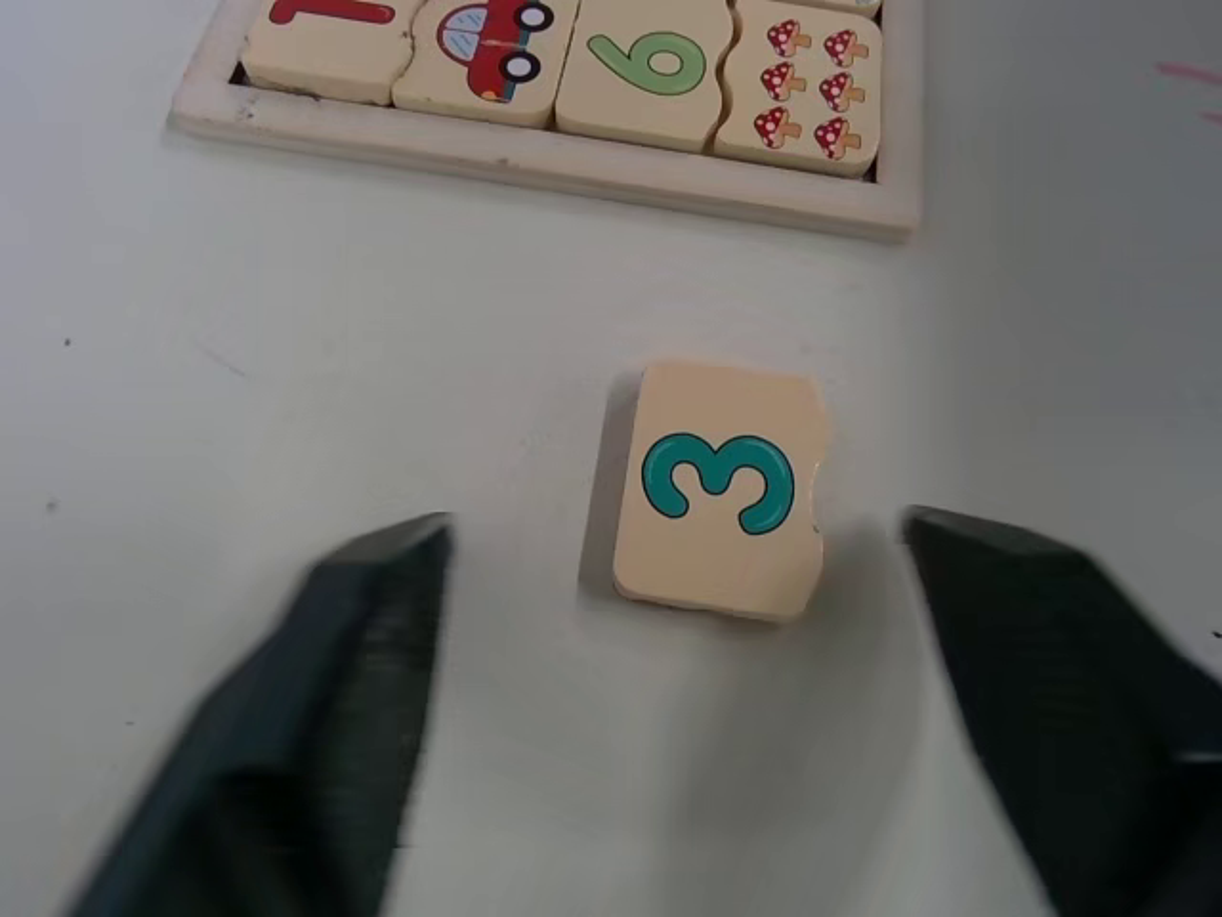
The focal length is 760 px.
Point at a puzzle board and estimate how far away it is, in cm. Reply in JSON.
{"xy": [569, 138], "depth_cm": 12.5}
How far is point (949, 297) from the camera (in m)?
0.121
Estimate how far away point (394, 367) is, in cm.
11.1
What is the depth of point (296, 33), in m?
0.127
